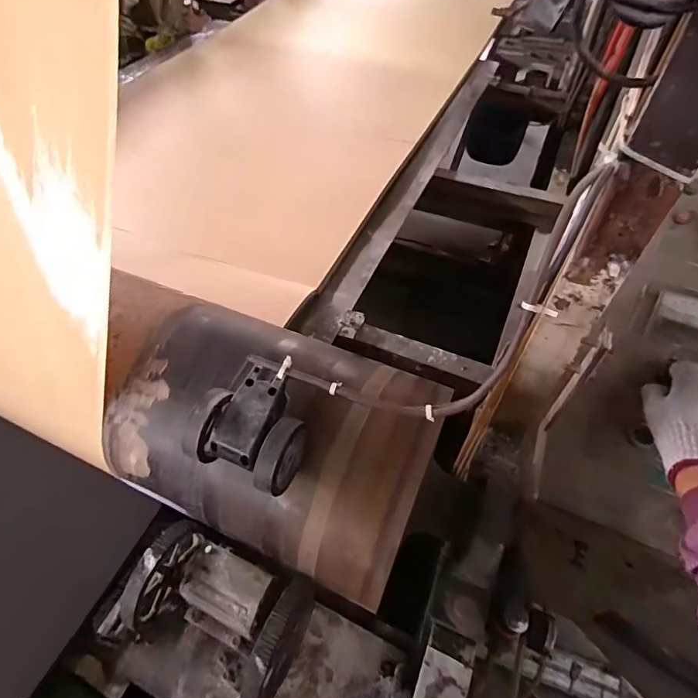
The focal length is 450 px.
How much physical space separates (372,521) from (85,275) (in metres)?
0.34

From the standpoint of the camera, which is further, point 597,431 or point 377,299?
point 377,299

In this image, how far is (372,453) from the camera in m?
0.39

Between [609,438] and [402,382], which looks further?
[609,438]

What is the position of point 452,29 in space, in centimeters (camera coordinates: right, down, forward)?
(44.7, -138.4, 188.5)

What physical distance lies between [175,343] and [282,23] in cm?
197.5

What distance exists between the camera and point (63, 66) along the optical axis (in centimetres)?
34.6

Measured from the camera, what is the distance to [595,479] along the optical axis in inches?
22.54

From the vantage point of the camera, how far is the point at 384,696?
484mm

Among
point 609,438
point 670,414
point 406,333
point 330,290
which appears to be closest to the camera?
point 670,414

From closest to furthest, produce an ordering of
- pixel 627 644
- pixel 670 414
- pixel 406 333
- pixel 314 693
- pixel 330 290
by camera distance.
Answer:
pixel 670 414 < pixel 314 693 < pixel 330 290 < pixel 627 644 < pixel 406 333

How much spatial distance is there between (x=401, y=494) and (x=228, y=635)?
233mm

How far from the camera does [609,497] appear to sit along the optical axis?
565 millimetres

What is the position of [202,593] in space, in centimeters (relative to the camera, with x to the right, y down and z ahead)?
(-13.9, 23.2, 43.2)

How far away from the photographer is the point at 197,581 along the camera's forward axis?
435 millimetres

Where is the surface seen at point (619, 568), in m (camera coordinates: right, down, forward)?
(0.610, 0.494, 1.032)

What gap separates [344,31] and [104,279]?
198.5 cm

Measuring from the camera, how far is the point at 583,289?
381 mm

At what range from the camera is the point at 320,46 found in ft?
5.86

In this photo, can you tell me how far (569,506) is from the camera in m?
0.57

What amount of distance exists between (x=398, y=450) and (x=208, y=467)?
18.2 centimetres

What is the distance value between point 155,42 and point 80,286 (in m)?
1.82

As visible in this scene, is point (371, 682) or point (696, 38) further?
point (371, 682)
